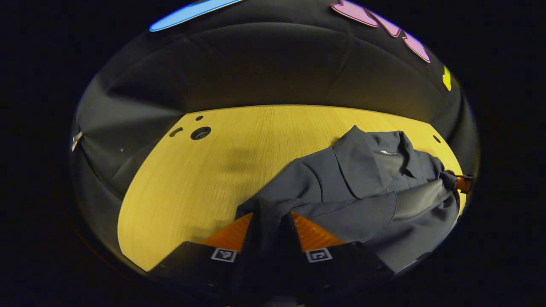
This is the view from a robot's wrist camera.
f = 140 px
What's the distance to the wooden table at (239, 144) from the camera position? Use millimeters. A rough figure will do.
about 243 millimetres
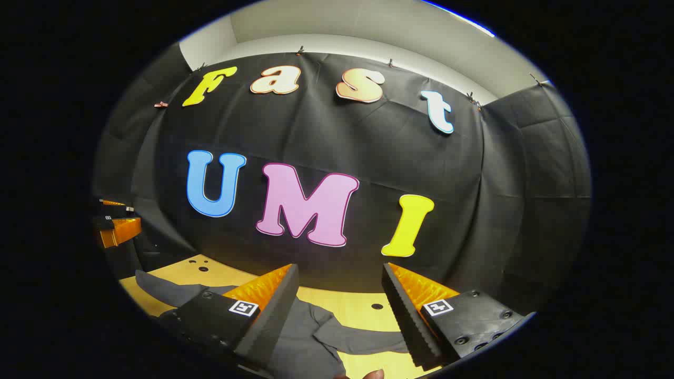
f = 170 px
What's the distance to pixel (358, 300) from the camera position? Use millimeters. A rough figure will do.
about 618 millimetres
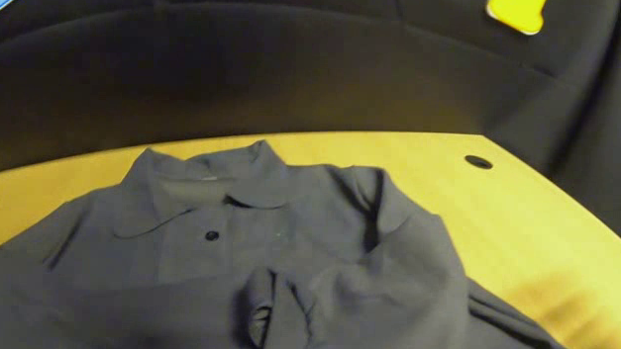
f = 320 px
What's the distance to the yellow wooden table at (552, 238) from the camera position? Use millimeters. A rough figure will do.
about 314 millimetres
